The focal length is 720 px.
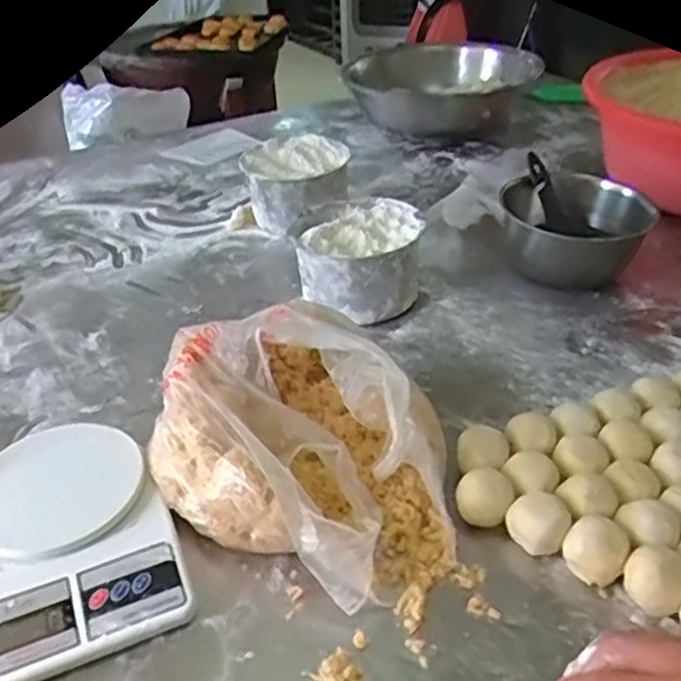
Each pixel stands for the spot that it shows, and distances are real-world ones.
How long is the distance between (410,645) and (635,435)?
0.827 feet

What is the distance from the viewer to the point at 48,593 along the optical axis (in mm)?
506

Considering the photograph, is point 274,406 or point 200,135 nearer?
point 274,406

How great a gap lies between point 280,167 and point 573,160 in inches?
25.13

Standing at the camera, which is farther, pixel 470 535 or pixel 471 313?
pixel 471 313

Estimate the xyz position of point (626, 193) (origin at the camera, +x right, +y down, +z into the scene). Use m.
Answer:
(0.359, -0.184, 0.899)

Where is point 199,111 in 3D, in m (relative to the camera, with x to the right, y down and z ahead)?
(-0.484, -0.789, 2.475)

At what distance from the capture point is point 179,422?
0.57m

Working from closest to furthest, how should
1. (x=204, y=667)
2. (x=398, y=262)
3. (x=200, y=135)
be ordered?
(x=204, y=667)
(x=398, y=262)
(x=200, y=135)

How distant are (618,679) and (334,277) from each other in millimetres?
492

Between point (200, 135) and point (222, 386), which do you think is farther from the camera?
point (200, 135)

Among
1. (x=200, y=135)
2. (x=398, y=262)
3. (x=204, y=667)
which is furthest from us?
(x=200, y=135)

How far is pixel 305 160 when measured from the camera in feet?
3.40

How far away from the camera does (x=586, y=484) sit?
21.03 inches

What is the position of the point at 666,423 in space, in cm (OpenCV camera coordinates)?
(26.6, 6.8, 58.6)

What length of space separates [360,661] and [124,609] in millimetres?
166

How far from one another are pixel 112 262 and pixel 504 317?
507mm

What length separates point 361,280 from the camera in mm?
770

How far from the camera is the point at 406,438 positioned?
0.55 meters

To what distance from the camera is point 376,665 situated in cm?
47.5

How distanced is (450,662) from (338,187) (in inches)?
27.31

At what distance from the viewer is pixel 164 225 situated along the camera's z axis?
1038 mm

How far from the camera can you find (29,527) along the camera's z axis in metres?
0.54
